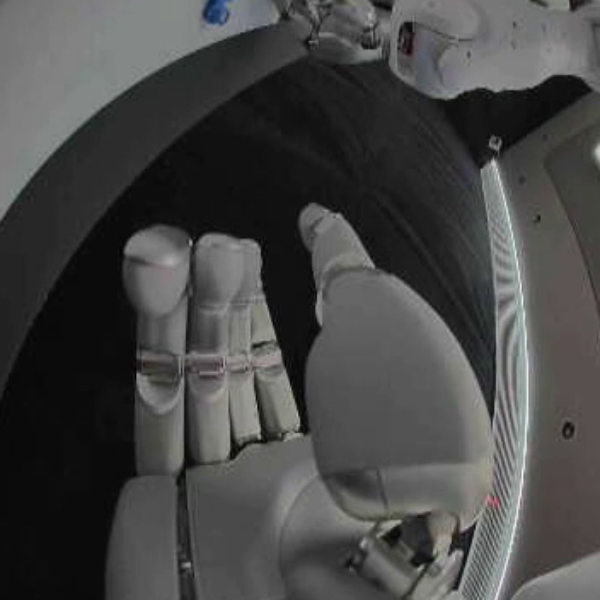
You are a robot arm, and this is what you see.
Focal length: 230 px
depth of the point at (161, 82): 16.9 cm
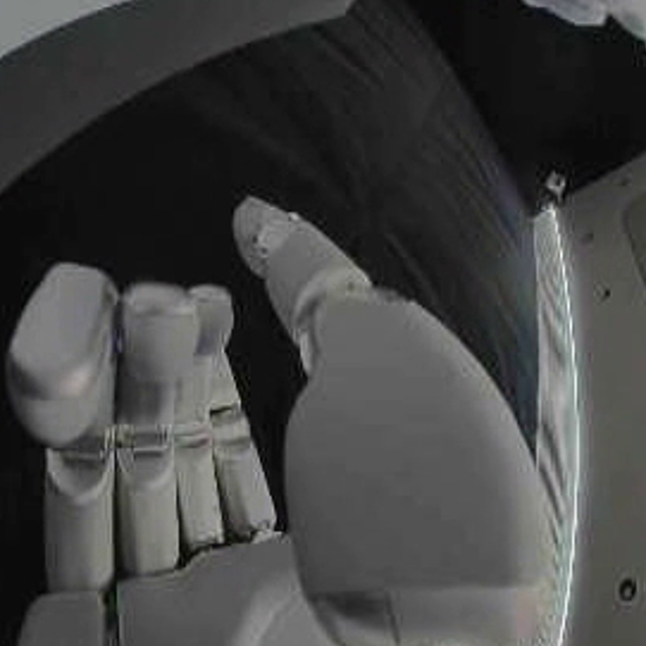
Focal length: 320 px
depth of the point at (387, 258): 93.9 cm
